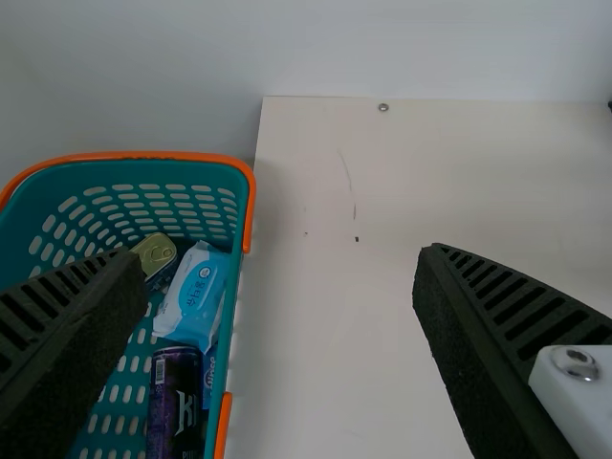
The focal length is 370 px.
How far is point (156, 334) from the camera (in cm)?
49.0
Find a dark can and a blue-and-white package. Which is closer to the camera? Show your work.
Dark can: at (173, 425), depth ≈ 41.2 cm
Blue-and-white package: at (187, 319), depth ≈ 47.8 cm
Compare the depths: 41.2 < 47.8
Closer: dark can
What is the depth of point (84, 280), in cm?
9.7
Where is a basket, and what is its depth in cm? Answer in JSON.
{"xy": [77, 206], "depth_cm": 46.8}
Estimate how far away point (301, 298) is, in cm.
39.4
